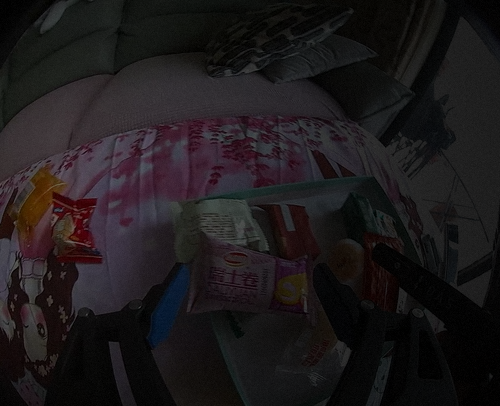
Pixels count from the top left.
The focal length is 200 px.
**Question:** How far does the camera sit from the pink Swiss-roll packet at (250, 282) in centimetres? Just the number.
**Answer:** 12.2

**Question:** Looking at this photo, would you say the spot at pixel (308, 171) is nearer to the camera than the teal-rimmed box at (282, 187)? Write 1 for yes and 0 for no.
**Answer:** 0

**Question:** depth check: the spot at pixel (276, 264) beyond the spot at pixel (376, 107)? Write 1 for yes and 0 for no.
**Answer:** 0

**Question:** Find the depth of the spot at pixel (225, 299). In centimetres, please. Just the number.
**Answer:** 11.5

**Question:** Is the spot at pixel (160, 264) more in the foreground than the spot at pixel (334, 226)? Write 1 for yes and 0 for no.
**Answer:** 1

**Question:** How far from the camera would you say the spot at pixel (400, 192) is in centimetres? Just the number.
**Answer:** 31.5

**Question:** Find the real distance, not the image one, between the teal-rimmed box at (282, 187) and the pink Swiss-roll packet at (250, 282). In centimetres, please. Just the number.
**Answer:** 12.6

